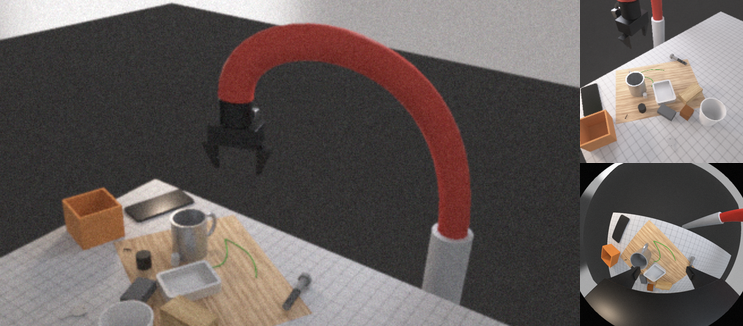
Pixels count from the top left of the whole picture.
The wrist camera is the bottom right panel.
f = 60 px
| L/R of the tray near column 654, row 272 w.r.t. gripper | Left |
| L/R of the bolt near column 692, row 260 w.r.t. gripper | Right |
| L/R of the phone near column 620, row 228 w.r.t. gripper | Left |
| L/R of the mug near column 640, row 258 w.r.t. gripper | Left |
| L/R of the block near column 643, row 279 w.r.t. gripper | Left |
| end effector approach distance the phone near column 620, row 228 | 0.177m |
